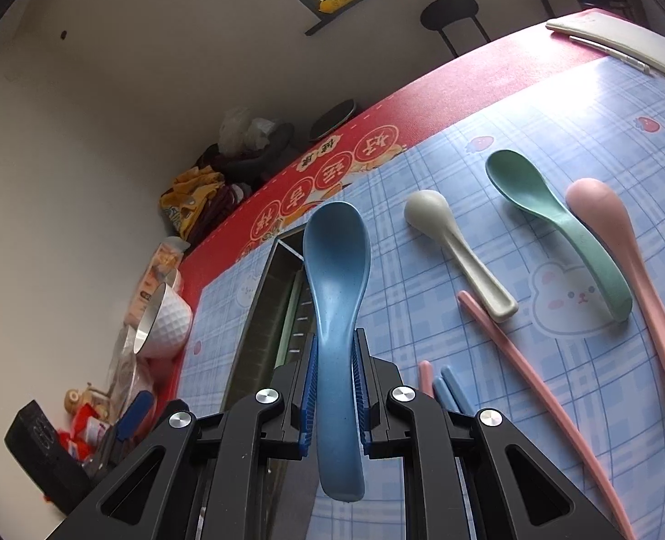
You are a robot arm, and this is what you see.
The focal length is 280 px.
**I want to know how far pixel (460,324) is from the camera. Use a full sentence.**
The depth of pixel (460,324) is 6.2 inches.

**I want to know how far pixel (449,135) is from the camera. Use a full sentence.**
The depth of pixel (449,135) is 10.0 inches.

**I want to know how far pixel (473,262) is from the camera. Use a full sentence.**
The depth of pixel (473,262) is 6.5 inches.

